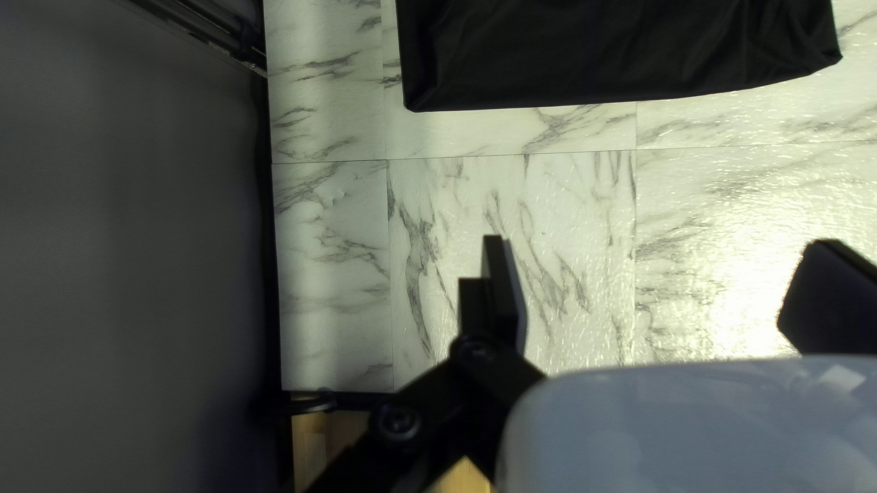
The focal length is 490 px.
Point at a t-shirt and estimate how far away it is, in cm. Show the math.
Pixel: (603, 46)
Opposite edges: (400, 56), (841, 56)
Size in the image = 841 - 400 = 441 px
Physical size ≈ 50.0 cm
Distance from the camera = focal length * physical size / size in the image = 490 * 50.0 / 441 = 55.6 cm
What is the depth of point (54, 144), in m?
0.38
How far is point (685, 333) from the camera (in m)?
0.60
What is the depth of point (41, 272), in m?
0.38
